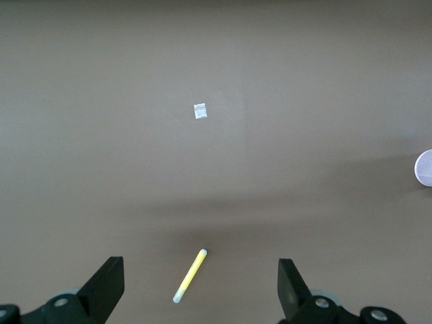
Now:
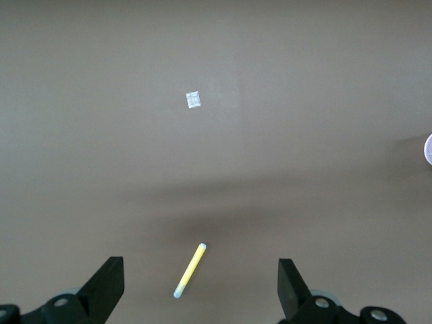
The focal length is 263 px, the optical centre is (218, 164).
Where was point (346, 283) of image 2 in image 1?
[342, 293]
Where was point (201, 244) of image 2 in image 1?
[202, 250]
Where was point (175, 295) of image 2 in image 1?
[175, 300]
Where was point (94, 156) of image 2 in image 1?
[104, 161]
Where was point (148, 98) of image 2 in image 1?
[158, 108]
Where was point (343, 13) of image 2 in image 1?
[342, 37]
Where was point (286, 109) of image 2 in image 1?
[287, 123]
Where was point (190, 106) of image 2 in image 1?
[197, 117]
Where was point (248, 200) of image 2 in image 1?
[248, 208]
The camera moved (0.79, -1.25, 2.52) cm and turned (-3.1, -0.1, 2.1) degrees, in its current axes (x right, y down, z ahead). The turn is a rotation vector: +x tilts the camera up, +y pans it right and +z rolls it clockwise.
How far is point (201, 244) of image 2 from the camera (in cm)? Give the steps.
In image 1: (202, 250)
Lens distortion: small
With the camera's turn undone = (202, 250) rotated by (3.1, 0.1, -2.1) degrees = (206, 235)
Parallax in y = 235 − 244 = -9 px, too small to triangulate
Depth ≈ 54.7 cm
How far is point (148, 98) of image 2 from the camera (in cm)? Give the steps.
In image 1: (158, 108)
Lens distortion: small
With the camera's turn undone = (158, 108) rotated by (3.1, 0.1, -2.1) degrees = (155, 95)
Parallax in x = 155 − 148 = 7 px, too small to triangulate
Depth ≈ 51.3 cm
